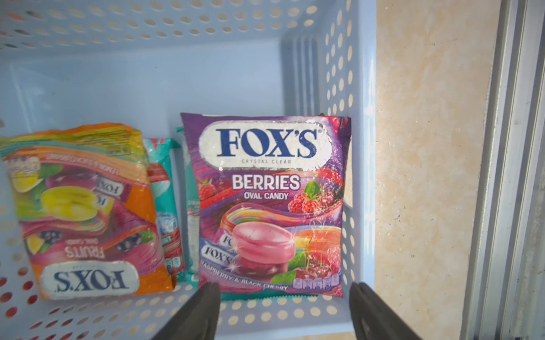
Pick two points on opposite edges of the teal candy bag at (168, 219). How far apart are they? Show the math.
Actual size ≈ 13.3 cm
Edge pixels: (161, 138), (173, 277)
Size in pixels = √((173 - 161)² + (277 - 138)²) = 140 px
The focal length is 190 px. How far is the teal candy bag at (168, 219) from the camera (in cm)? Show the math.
Distance = focal length · actual size / size in pixels = 190 · 13.3 / 140 = 18.1 cm
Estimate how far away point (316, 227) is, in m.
0.149
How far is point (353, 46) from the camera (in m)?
0.127
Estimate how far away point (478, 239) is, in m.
0.235
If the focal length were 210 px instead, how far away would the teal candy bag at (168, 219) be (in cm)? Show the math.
Distance = focal length · actual size / size in pixels = 210 · 13.3 / 140 = 19.9 cm
